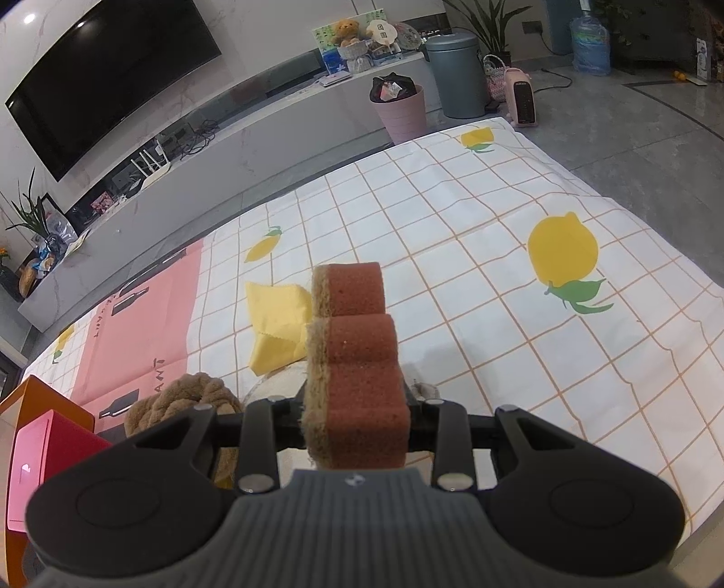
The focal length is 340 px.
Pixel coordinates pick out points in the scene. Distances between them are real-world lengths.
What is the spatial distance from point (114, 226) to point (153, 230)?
0.241 meters

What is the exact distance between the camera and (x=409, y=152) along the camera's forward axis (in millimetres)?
448

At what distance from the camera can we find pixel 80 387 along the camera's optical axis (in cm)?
39.0

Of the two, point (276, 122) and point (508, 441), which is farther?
point (276, 122)

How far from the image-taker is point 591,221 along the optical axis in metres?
0.273

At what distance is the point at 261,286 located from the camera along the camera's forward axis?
361mm

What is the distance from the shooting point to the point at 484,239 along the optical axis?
305mm

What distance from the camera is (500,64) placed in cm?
125.0

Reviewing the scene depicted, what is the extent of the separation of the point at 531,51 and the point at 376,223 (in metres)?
2.157

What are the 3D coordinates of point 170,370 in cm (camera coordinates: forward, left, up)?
(34.1, 21.3, -7.5)

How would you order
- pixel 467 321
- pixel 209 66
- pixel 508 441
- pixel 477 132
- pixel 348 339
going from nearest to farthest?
1. pixel 508 441
2. pixel 348 339
3. pixel 467 321
4. pixel 477 132
5. pixel 209 66

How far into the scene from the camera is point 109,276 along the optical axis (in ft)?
5.340

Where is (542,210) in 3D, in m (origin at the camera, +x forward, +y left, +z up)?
(0.302, -0.191, 0.096)

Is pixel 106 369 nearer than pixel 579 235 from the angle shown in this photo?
No

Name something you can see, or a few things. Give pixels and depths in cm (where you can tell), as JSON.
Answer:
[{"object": "checked tablecloth", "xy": [453, 226], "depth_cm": 33.0}, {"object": "wavy reddish sponge", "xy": [358, 344], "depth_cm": 9.9}, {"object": "pink bin", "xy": [401, 109], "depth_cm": 110.9}, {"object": "grey bin", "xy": [455, 77], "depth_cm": 117.6}, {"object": "red box", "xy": [32, 475]}]

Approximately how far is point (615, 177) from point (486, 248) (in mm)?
976

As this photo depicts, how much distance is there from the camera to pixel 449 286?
0.287 metres

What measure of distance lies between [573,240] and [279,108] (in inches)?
57.34
